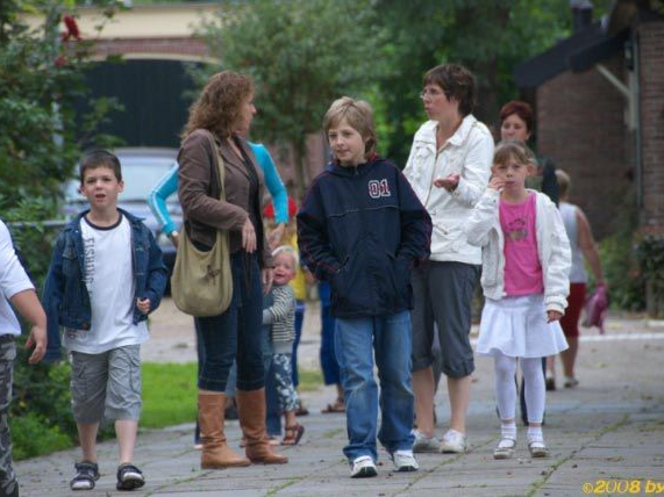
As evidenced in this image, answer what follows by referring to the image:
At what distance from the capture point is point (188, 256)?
1491cm

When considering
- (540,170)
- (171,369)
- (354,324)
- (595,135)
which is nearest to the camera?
(354,324)

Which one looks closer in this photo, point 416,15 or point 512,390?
point 512,390

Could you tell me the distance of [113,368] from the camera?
47.3 ft

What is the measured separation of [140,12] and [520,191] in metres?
54.6

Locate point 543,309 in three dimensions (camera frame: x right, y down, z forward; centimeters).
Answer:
(109, 32, 1560)

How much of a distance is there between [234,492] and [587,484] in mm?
1665

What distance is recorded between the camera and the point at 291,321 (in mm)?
18501

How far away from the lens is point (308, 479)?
13992mm

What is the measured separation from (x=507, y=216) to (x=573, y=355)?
868 centimetres

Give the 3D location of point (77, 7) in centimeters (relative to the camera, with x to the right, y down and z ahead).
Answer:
(-182, -172, 2160)

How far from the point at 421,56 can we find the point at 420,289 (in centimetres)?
5606

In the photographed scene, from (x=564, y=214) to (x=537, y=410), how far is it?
868 centimetres

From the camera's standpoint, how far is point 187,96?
63944 mm

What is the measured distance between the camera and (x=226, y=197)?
15103 millimetres

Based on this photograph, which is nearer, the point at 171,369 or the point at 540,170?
the point at 540,170

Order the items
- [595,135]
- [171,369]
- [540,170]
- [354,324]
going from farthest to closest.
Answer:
1. [595,135]
2. [171,369]
3. [540,170]
4. [354,324]

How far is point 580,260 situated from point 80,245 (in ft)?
33.8

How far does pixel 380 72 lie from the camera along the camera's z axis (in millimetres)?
51936

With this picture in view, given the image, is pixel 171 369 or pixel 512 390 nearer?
pixel 512 390

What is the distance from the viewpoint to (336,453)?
16578 mm

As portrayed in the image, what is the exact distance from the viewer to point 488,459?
14944 mm

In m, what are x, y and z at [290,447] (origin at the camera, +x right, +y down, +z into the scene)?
(-0.24, 1.16, 17.58)
